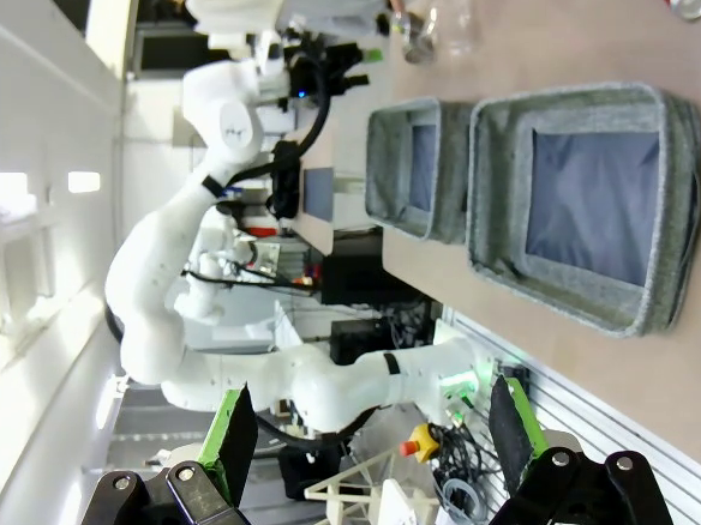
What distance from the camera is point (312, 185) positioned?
7.094ft

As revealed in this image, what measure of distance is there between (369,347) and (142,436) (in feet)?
9.08

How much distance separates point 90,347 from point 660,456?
443.5cm

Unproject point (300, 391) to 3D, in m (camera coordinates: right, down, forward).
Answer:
(-0.093, 0.243, 0.805)

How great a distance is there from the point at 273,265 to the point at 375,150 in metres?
1.54

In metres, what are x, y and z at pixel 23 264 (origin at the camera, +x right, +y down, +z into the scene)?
(-2.178, -0.010, 2.371)

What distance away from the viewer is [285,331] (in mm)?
2697

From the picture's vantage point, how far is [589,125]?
1.399 feet

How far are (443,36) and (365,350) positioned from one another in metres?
2.41

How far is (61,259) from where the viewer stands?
3.13m

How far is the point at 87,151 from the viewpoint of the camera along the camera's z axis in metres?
3.86

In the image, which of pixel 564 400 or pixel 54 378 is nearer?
pixel 564 400

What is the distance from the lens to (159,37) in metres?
5.20

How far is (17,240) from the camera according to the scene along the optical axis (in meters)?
2.30

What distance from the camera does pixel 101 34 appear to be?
4.38 meters

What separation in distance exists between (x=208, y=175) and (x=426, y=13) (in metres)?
0.53

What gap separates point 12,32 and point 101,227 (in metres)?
2.82

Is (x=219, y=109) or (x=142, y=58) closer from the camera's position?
(x=219, y=109)

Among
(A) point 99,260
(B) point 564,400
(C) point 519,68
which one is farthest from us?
(A) point 99,260

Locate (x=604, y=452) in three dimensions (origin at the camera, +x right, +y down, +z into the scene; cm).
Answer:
(39.0, 28.4, 54.9)

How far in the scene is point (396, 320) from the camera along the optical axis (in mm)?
2835

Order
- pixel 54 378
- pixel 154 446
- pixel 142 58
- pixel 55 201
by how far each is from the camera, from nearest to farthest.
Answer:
pixel 54 378 < pixel 55 201 < pixel 154 446 < pixel 142 58
